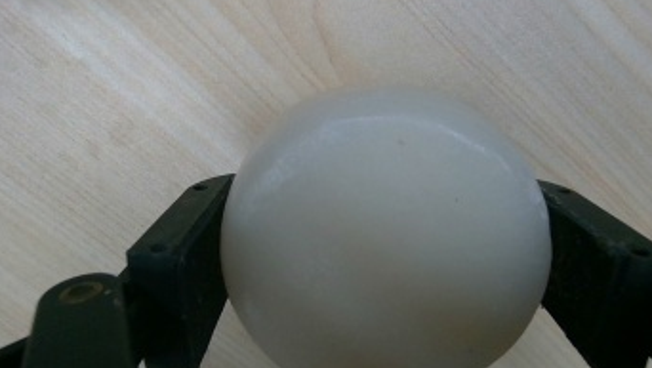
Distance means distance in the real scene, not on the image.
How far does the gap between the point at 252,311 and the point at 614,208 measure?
12.7 centimetres

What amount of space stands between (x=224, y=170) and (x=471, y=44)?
0.087 metres

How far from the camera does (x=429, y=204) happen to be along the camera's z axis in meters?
0.072

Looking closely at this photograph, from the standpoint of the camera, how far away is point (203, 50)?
125 mm

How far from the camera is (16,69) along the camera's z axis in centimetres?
12.7

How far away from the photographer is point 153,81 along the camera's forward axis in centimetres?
12.7

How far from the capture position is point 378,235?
7.3 cm

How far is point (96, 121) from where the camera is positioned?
130 millimetres

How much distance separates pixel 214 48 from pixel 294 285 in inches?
3.19

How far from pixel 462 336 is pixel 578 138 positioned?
8.9cm

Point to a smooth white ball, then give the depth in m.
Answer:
(386, 243), 0.073 m

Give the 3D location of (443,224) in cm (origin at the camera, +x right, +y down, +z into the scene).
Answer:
(2.1, 0.7, 7.2)

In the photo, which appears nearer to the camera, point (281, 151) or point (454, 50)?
point (281, 151)

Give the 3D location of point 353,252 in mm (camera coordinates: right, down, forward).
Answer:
(5, 12, 74)

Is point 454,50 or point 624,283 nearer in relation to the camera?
point 624,283

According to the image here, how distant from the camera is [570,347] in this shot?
150mm

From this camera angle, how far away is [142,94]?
128 millimetres
